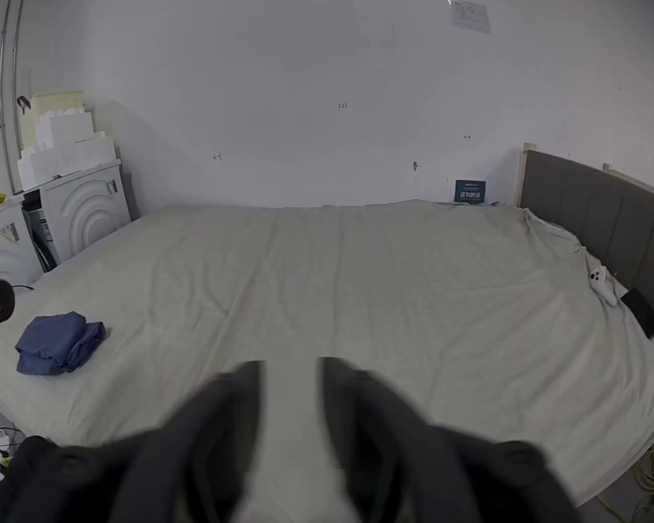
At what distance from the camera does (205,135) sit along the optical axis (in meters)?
1.156

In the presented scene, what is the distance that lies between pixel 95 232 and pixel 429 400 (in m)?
1.498

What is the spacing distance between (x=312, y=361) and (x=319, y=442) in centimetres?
14.5

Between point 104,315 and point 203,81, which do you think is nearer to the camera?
point 104,315

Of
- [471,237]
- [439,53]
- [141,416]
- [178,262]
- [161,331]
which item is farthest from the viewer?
[439,53]

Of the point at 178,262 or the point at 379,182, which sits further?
the point at 379,182

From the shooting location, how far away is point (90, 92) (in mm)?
986

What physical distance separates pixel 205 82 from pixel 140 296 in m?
1.095

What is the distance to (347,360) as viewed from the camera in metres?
0.431

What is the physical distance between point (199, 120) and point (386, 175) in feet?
3.232

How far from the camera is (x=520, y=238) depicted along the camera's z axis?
79.0 cm

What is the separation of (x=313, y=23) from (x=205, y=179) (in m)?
0.975

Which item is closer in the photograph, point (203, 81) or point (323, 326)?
point (323, 326)

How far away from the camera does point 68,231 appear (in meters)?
0.807

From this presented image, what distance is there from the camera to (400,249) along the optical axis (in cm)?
77.6

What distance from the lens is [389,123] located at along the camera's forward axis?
3.621 feet

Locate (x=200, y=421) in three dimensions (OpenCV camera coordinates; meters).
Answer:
(-0.035, 0.047, 0.062)

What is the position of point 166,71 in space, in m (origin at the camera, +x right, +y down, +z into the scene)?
(-0.821, -1.003, 0.974)

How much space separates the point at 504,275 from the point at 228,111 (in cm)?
131.2

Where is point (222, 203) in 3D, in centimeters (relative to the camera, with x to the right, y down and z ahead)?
(-56.0, -31.1, 132.5)

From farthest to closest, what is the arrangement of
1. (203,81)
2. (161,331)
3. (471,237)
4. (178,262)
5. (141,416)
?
1. (203,81)
2. (471,237)
3. (178,262)
4. (161,331)
5. (141,416)

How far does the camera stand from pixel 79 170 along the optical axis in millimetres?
867

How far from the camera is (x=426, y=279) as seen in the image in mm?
632
